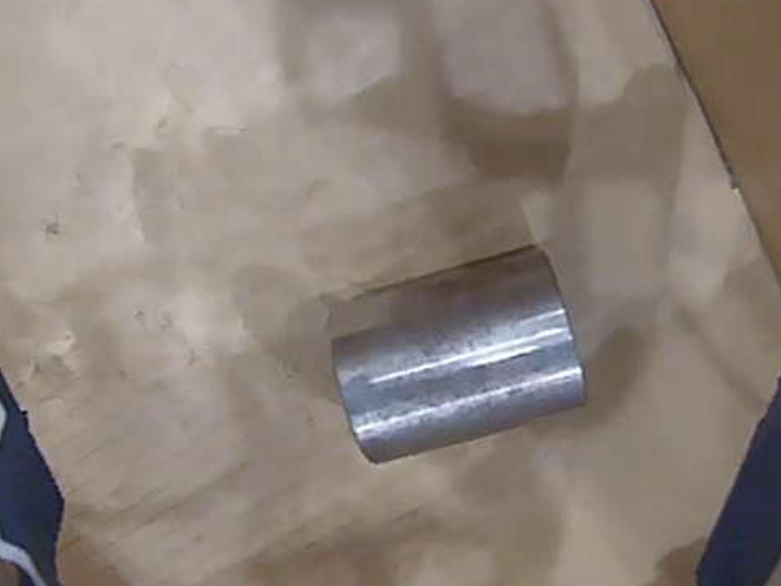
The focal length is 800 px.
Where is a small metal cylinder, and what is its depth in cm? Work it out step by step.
Pixel: (461, 355)
Edge pixels: (335, 389), (572, 323)
Span in pixels = √((572 − 335)² + (389 − 323)²) = 246 px
Actual span ≈ 5.7 cm
Depth = focal length × actual span / span in pixels = 800 × 5.7 / 246 = 18.5 cm
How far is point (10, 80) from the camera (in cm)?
18.4
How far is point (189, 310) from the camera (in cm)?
20.7
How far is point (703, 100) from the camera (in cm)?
18.6
